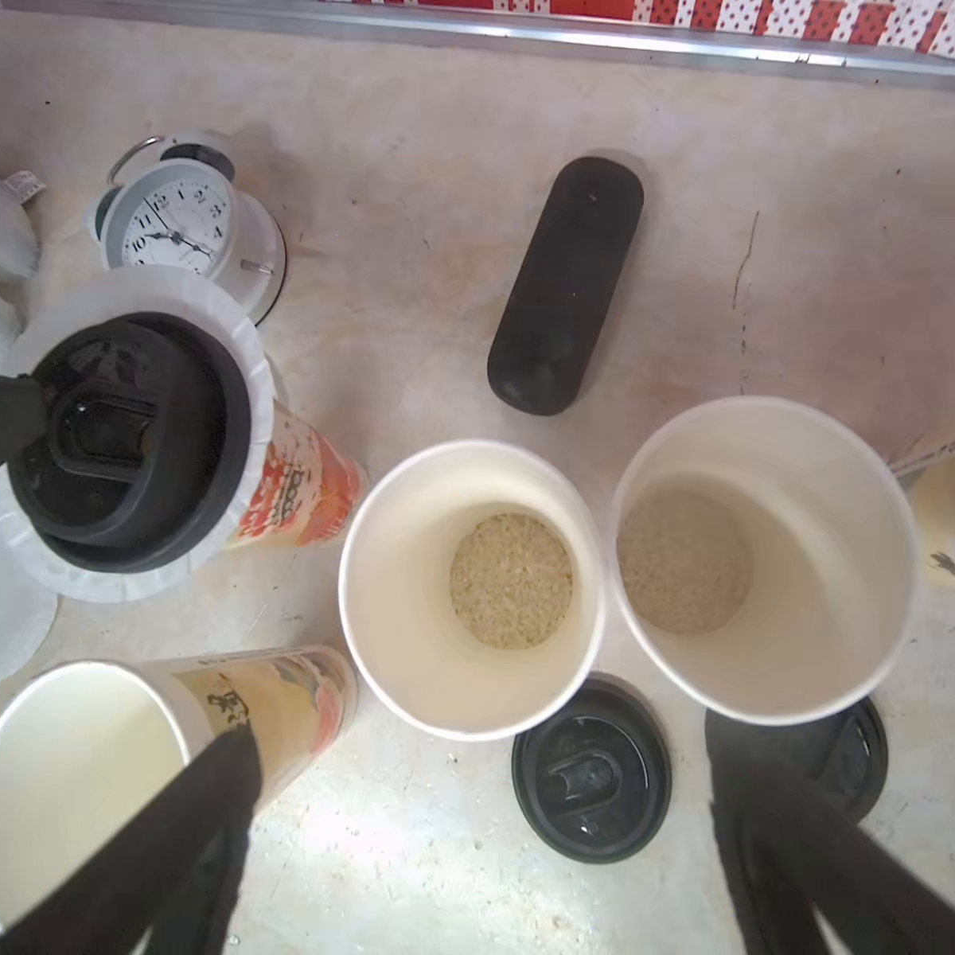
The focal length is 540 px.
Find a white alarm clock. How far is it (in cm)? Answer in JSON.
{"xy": [177, 216], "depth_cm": 37.7}
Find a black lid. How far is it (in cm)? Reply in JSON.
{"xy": [124, 482], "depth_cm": 18.6}
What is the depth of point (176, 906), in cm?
8.0
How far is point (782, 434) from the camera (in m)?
0.173
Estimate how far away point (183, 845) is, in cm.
7.4
